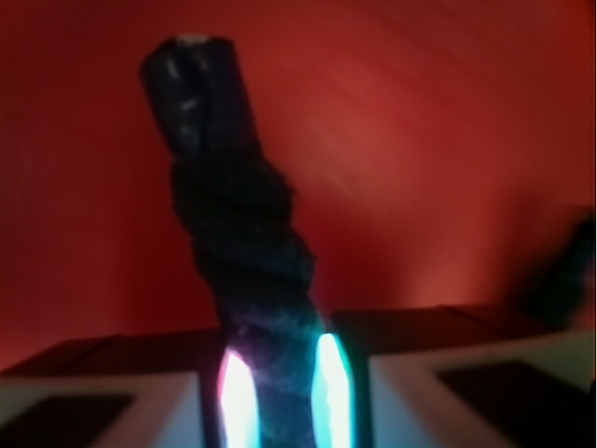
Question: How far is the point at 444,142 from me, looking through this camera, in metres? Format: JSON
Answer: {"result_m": 0.081}

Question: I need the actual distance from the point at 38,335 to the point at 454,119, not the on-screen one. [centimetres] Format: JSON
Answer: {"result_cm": 12.5}

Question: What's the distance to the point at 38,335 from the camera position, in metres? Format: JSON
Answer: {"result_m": 0.076}

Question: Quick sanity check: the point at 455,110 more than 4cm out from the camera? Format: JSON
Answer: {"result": true}

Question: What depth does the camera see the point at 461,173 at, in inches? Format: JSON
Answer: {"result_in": 3.3}

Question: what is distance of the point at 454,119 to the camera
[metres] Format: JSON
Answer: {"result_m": 0.080}

